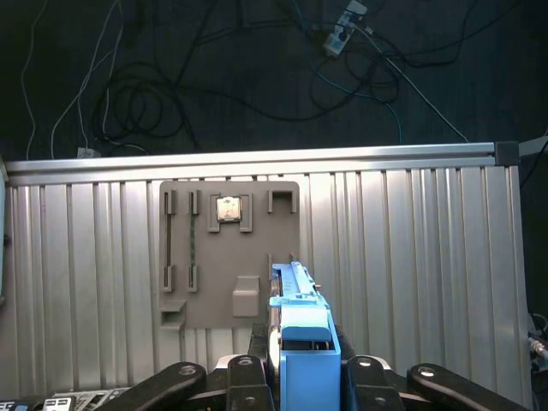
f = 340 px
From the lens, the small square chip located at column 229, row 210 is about 19.3 inches away.
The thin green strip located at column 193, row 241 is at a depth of 19.5 inches.
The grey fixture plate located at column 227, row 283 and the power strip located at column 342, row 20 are 49.9 inches apart.
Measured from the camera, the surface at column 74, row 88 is 52.8 inches away.
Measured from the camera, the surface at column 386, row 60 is 53.6 inches away.
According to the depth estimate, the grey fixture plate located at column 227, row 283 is 19.6 inches from the camera.
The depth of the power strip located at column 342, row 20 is 53.3 inches.
